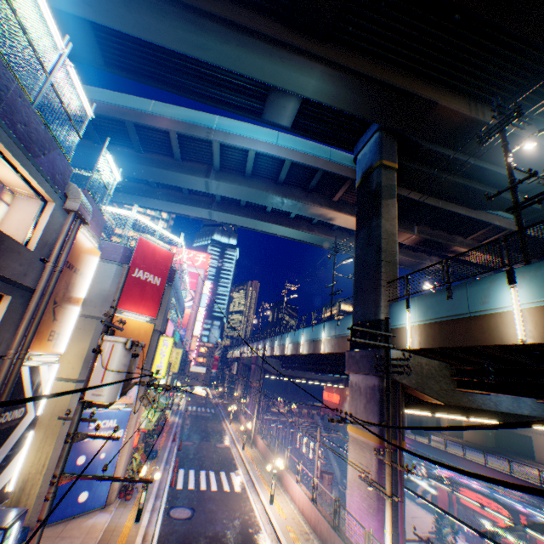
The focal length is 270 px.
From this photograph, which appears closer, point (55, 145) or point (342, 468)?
point (55, 145)

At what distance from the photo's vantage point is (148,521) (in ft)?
43.0

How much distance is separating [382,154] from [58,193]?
736 inches

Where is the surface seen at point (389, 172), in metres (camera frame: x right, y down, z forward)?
(8.11, -6.82, 18.73)

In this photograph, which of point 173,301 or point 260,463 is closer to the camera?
point 173,301

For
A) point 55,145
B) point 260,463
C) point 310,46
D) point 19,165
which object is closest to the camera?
point 19,165

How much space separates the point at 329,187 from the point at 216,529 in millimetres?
26057

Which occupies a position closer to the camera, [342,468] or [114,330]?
[114,330]

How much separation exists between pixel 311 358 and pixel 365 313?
51.2 feet

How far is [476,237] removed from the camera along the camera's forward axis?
31219mm

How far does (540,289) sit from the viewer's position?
8539 mm

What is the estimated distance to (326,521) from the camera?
13023 mm

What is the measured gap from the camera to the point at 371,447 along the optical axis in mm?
13461

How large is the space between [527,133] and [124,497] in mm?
33400

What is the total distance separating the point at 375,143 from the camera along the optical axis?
1975cm

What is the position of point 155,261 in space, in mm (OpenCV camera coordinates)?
(-7117, -647, 16562)

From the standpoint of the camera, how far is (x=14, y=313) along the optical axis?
25.1 ft

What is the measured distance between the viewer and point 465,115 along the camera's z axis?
17.4 metres

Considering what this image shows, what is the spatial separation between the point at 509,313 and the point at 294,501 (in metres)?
16.1

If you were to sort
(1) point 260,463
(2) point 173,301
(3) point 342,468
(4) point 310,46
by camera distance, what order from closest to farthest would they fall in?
(4) point 310,46 < (2) point 173,301 < (1) point 260,463 < (3) point 342,468

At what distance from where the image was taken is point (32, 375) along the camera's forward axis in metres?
8.84

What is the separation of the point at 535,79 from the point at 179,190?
29.6m

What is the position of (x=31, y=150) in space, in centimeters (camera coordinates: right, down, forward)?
(-621, -314, 701)
